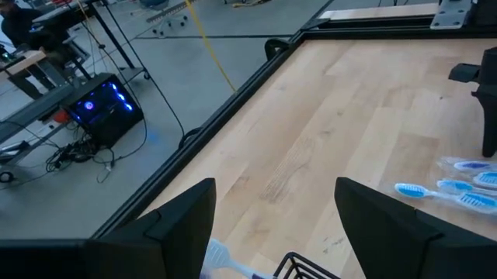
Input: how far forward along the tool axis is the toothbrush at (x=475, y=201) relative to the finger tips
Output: 13.2 cm
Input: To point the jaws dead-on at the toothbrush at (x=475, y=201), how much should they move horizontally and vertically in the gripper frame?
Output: 22.9 cm right / 9.6 cm down
